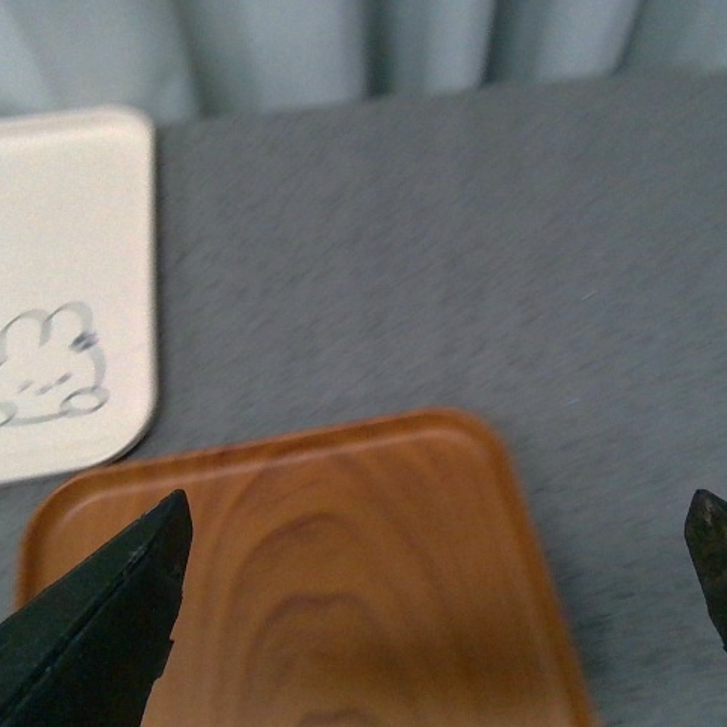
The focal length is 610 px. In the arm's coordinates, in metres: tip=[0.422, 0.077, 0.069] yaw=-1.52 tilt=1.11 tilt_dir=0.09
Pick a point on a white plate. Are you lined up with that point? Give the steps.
White plate: at (23, 349)
Spot straight below the gripper: (423, 660)
Gap right in the image ≈ -0.215 m
Gap up in the image ≈ 0.152 m
Image right, in the arm's axes = (cos(yaw), sin(yaw)) = (cos(-1.52), sin(-1.52)) = (0.051, -0.999)
Image up, in the arm's axes = (-sin(yaw), cos(yaw)) = (0.999, 0.051)
Move = gap right * image right + gap up * image up = -0.215 * (0.051, -0.999) + 0.152 * (0.999, 0.051) = (0.141, 0.223) m
Target = tip + move = (0.422, 0.077) + (0.141, 0.223) = (0.563, 0.300) m
Distance to move = sqrt(0.141^2 + 0.223^2) = 0.264 m
Lined up (within 0.02 m)? 0.264 >= 0.02, so no
